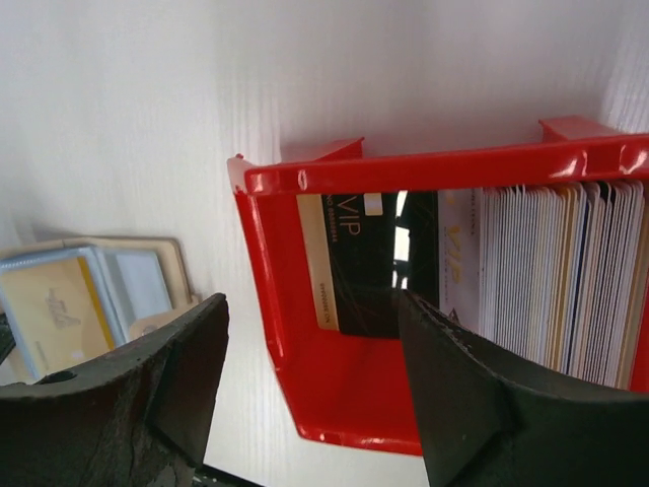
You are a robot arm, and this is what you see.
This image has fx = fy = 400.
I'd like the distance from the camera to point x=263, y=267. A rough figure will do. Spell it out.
Nineteen centimetres.
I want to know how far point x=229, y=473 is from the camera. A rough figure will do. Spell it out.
Thirty-four centimetres.
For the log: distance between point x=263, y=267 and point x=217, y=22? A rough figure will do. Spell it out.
Thirteen centimetres.
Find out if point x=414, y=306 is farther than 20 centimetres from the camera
No.
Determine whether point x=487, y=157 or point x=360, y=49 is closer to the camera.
Point x=487, y=157.
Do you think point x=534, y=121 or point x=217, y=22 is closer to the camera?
Point x=534, y=121.
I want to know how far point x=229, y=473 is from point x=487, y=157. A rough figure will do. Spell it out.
Thirty-four centimetres.
